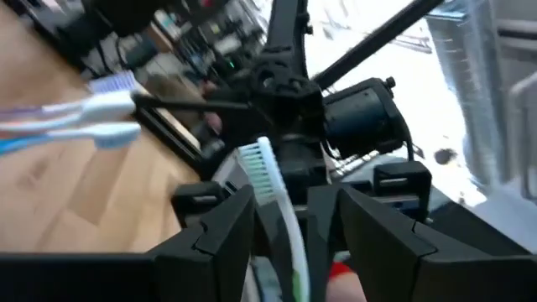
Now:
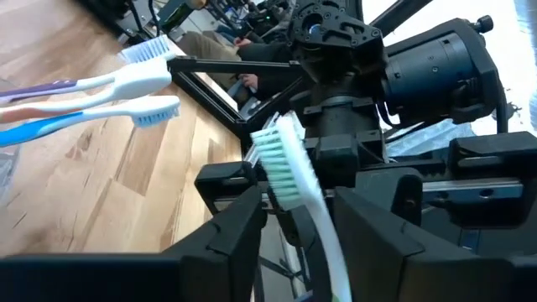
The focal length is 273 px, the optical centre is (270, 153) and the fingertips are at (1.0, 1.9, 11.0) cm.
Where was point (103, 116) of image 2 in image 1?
[67, 137]
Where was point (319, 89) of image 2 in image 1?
[274, 129]
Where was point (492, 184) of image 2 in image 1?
[401, 199]
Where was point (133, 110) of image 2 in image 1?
[97, 133]
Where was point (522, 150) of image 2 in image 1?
[415, 172]
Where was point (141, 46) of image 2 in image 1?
[106, 78]
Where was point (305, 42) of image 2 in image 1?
[261, 92]
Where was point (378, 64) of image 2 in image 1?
[319, 110]
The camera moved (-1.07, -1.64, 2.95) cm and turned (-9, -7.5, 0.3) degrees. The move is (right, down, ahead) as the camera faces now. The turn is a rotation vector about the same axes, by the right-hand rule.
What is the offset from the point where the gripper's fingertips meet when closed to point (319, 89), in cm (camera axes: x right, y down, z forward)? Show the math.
Same point in image 1: (274, 129)
Lens distortion: small
Corrected for the turn = (274, 129) rotated by (9, 7.5, -0.3) degrees = (310, 84)
Parallax in x = 310 - 319 = -9 px, too small to triangulate
Depth by eye: about 21.6 cm
Right of the camera = (x - centre x) * depth / focal length = (319 - 270) * 21.6 / 273 = 3.9 cm
Down from the camera = (y - centre y) * depth / focal length = (89 - 153) * 21.6 / 273 = -5.1 cm
From the fingertips = (right, down, depth) - fingertips = (3.9, -5.1, 21.6) - (1.0, 1.9, 11.0) = (2.9, -7.0, 10.6) cm
Is that point where the fingertips would close? no
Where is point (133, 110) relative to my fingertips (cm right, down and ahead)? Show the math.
Same point in image 1: (97, 133)
Lens distortion: small
Corrected for the turn = (97, 133) rotated by (9, 7.5, -0.3) degrees = (140, 93)
Parallax in y = 93 - 110 = -17 px
Pixels from centre = 93 - 153 = -60 px
Depth = (focal length * move down - pixels from centre * move ahead) / parallax = (273 * (-1.64) - (-60) * 2.95) / (-17) = (-447.72 - (-177)) / (-17) = -270.72 / (-17) = 15.9 cm
Right of the camera = (x - centre x) * depth / focal length = (133 - 270) * 15.9 / 273 = -8.0 cm
Down from the camera = (y - centre y) * depth / focal length = (110 - 153) * 15.9 / 273 = -2.5 cm
From the fingertips = (right, down, depth) - fingertips = (-8.0, -2.5, 15.9) - (1.0, 1.9, 11.0) = (-9.0, -4.4, 4.9) cm
Is that point where the fingertips would close? no
